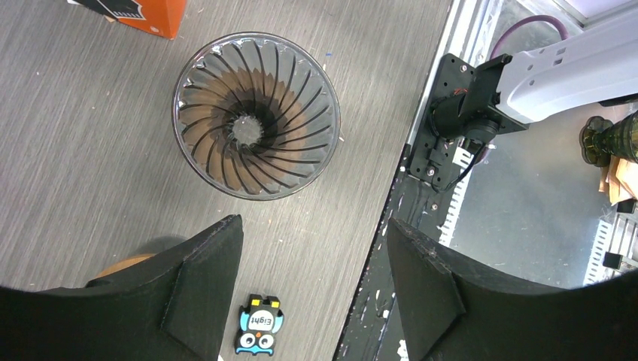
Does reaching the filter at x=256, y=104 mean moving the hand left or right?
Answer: left
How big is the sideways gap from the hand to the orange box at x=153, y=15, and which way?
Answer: left: 163 millimetres
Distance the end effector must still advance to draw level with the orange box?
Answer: about 254 millimetres
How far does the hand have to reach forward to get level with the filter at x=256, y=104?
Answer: about 139 millimetres
